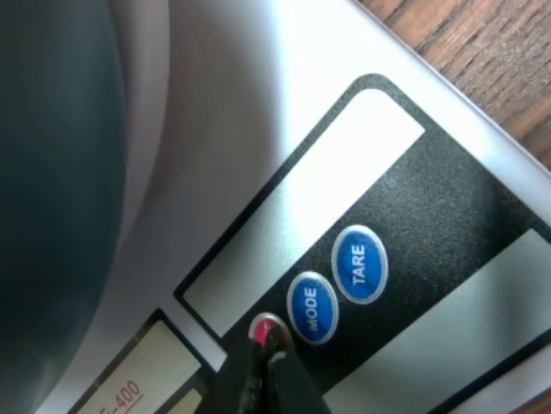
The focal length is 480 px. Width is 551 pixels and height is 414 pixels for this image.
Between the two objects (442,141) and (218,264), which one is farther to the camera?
(218,264)

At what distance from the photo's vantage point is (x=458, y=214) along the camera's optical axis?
83mm

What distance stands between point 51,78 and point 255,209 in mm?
50

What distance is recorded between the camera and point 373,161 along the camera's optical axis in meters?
0.088

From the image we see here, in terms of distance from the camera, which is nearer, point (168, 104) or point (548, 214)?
point (548, 214)

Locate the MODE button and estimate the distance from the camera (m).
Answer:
(310,307), 0.098 m

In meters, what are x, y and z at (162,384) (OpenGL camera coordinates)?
(-0.028, -0.044, -0.119)

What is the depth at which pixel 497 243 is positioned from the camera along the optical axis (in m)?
0.082

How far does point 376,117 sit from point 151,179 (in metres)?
0.053

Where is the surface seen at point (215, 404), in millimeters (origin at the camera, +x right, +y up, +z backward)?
(-8, -28, -67)

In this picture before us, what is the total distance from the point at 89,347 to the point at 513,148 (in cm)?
11.2

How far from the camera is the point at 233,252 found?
10.4 centimetres

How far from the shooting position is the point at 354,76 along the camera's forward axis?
0.087 m

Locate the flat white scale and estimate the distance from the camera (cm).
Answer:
[503,296], 8.3 cm

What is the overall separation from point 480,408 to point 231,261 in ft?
0.185

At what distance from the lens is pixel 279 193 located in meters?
0.097

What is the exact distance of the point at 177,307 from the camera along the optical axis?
0.113 metres

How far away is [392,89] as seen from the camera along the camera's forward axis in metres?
0.084

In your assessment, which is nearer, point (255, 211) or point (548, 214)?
point (548, 214)
